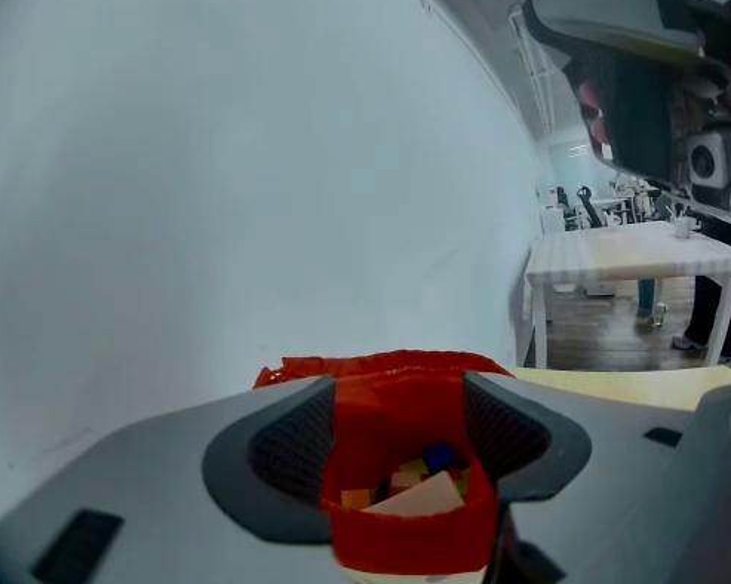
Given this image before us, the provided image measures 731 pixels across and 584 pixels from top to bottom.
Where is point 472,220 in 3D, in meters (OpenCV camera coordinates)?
(0.354, -0.238, 0.668)

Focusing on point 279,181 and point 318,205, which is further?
point 318,205

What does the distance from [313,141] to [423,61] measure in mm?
615

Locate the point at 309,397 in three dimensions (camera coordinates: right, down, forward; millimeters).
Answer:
(-25, 47, 96)

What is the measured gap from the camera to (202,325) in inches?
8.66

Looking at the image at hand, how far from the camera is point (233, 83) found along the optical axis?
20.1 cm

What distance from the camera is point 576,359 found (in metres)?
1.098

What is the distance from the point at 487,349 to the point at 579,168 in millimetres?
5749

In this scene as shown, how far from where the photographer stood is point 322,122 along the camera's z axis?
29.9 cm

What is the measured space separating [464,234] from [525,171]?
192.8 cm

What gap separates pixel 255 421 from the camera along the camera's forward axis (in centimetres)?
7.1

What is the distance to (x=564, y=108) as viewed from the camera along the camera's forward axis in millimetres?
2658

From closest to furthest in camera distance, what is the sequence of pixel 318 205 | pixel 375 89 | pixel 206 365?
pixel 206 365 < pixel 318 205 < pixel 375 89

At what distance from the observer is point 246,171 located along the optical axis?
238 millimetres

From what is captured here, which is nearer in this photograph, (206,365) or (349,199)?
(206,365)

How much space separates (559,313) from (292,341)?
2267 mm

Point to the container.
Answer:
(407, 537)

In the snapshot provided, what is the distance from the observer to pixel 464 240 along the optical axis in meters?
0.623
